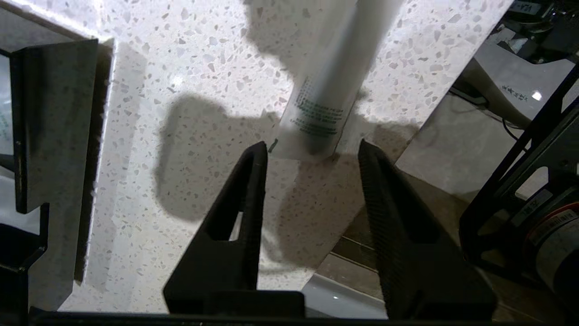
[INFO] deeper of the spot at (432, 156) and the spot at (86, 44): spot at (432, 156)
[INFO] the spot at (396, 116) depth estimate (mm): 168
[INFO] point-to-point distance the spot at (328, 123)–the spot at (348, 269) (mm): 485
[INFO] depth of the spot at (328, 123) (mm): 155
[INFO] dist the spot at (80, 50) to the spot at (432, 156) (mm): 1157
